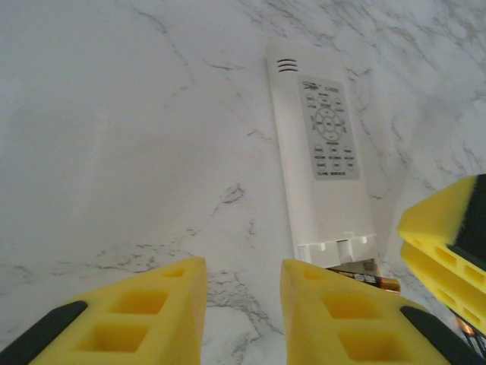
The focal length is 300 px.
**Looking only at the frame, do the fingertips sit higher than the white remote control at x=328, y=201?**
No.

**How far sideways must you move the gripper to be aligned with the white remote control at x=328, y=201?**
43 millimeters to the right or so.

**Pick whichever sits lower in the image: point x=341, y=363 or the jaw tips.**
Point x=341, y=363 is lower in the image.

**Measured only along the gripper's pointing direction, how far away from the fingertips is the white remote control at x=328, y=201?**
I'd say 64 millimeters.

